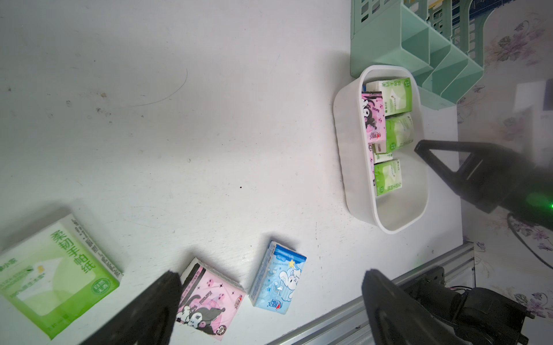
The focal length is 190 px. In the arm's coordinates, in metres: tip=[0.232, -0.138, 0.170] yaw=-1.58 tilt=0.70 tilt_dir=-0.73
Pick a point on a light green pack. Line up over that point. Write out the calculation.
Light green pack: at (58, 274)
Where the gripper would land: (209, 219)
Gap right in the picture ≈ -0.122 m
Gap up in the picture ≈ -0.025 m
Picture right, in the arm's axes = (cos(yaw), sin(yaw)) = (cos(-1.58), sin(-1.58)) = (-0.009, -1.000)
Picture up, in the arm's axes = (-sin(yaw), cos(yaw)) = (1.000, -0.009)
Move = gap right × picture right + gap up × picture up = -0.122 × (-0.009, -1.000) + (-0.025) × (1.000, -0.009) = (-0.024, 0.122) m
Goal = tip + move = (0.232, -0.138) + (-0.024, 0.122) = (0.208, -0.016) m
Distance to move = √((-0.024)² + 0.122²) = 0.124 m
Lined up before moving (within 0.02 m)? 0.124 ≥ 0.02, so no
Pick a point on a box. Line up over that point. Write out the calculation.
Box: at (277, 278)
Where the gripper would land: (209, 219)
Gap right in the picture ≈ 0.080 m
Gap up in the picture ≈ -0.073 m
Picture right, in the arm's axes = (cos(yaw), sin(yaw)) = (cos(-1.58), sin(-1.58)) = (-0.009, -1.000)
Picture up, in the arm's axes = (-sin(yaw), cos(yaw)) = (1.000, -0.009)
Move = gap right × picture right + gap up × picture up = 0.080 × (-0.009, -1.000) + (-0.073) × (1.000, -0.009) = (-0.074, -0.079) m
Goal = tip + move = (0.232, -0.138) + (-0.074, -0.079) = (0.158, -0.217) m
Distance to move = √((-0.074)² + (-0.079)²) = 0.108 m
Lined up before moving (within 0.02 m)? 0.108 ≥ 0.02, so no
